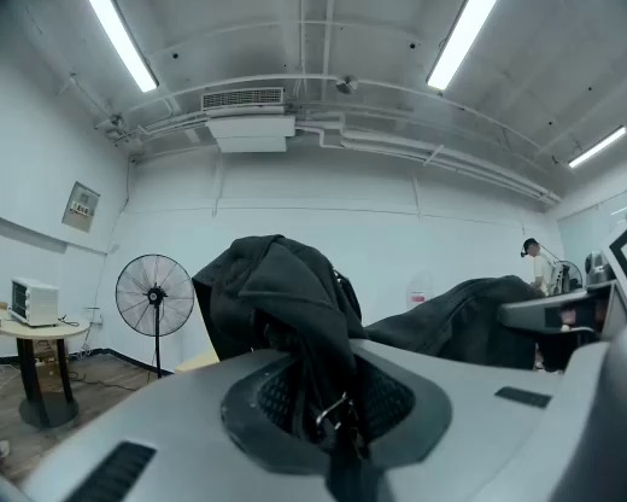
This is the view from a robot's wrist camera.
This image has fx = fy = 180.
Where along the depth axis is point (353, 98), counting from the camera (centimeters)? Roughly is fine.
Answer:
181 cm, roughly.
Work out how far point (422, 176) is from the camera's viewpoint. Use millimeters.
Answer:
Its depth is about 2309 mm.
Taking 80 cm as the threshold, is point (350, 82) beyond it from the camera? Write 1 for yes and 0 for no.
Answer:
1
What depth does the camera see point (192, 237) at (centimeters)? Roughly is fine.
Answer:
Roughly 211 cm from the viewpoint.
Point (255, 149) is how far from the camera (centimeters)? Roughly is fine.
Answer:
Depth: 211 cm.
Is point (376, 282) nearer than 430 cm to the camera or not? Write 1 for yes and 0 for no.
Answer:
1
